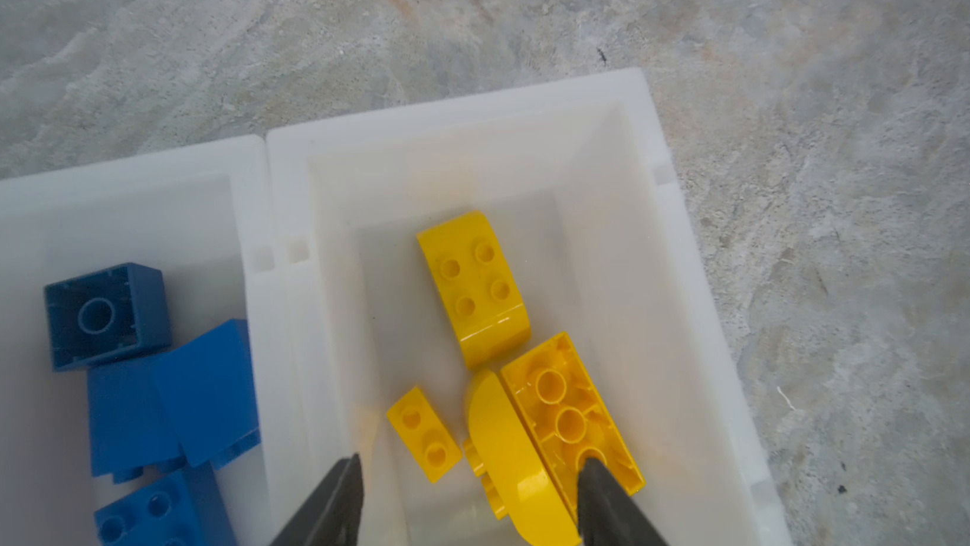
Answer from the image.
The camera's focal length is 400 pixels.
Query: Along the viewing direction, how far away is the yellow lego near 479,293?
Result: Approximately 16.9 cm.
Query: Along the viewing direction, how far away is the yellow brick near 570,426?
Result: Approximately 16.2 cm.
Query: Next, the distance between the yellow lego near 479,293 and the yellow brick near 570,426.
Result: Straight line: 6.2 cm.
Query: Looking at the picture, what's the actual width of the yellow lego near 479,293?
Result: Best guess: 3.1 cm.
